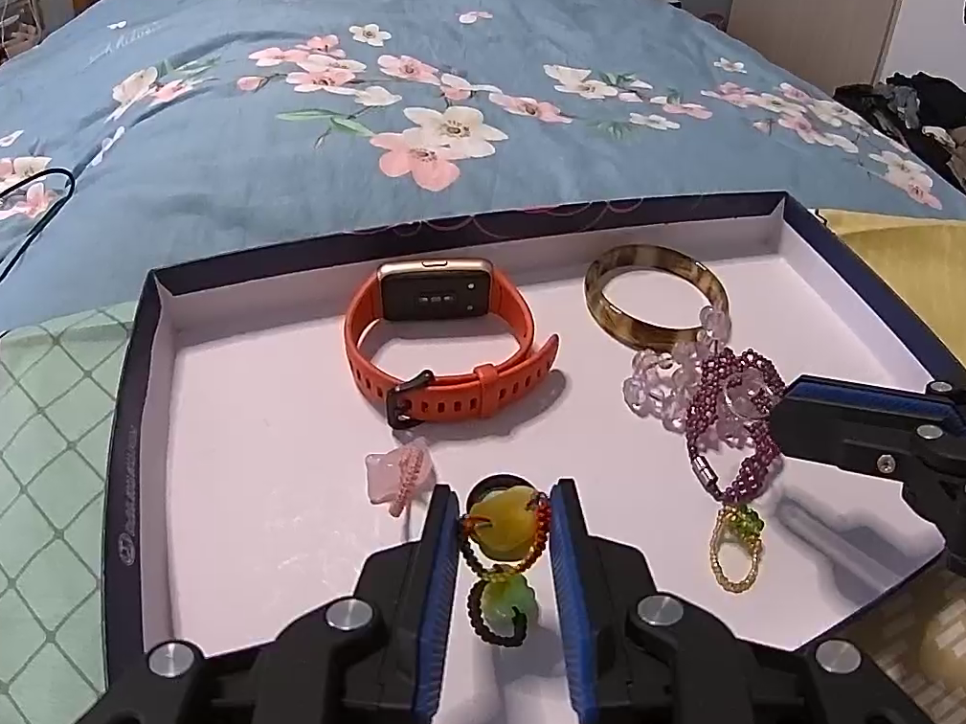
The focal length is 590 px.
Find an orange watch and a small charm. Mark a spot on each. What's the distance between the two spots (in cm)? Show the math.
Orange watch: pixel (406, 288), depth: about 21.3 cm
Small charm: pixel (400, 474), depth: about 16.8 cm
Offset across the image: about 5.9 cm
Depth offset = 21.3 - 16.8 = 4.5 cm
Straight-line distance = sqrt(offset across the image^2 + depth offset^2) = sqrt(5.9^2 + 4.5^2) = 7.4 cm
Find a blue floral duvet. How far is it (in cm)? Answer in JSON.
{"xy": [289, 37], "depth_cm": 64.9}
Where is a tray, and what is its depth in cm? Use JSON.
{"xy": [241, 517], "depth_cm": 16.1}
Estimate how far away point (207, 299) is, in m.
0.207
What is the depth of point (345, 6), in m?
0.835
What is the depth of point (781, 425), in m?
0.155
